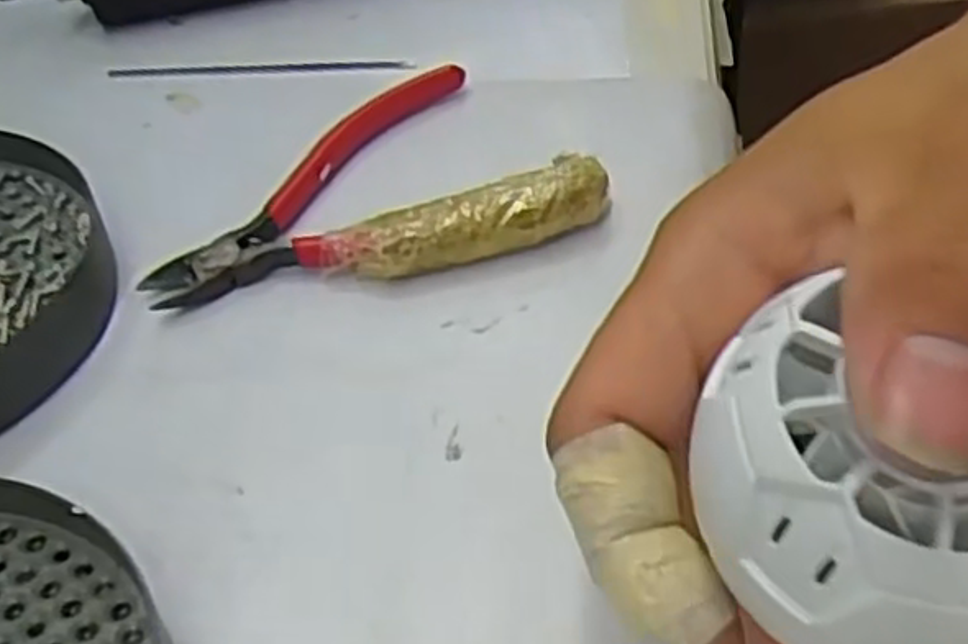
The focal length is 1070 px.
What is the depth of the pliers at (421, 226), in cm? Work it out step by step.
Edges: (138, 289), (606, 169)
Real span across the line of sight ≈ 13.9 cm
Apparent span = sqrt((606 - 138)^2 + (289 - 169)^2) = 483 px
Distance = focal length * real span / apparent span = 1070 * 13.9 / 483 = 30.8 cm
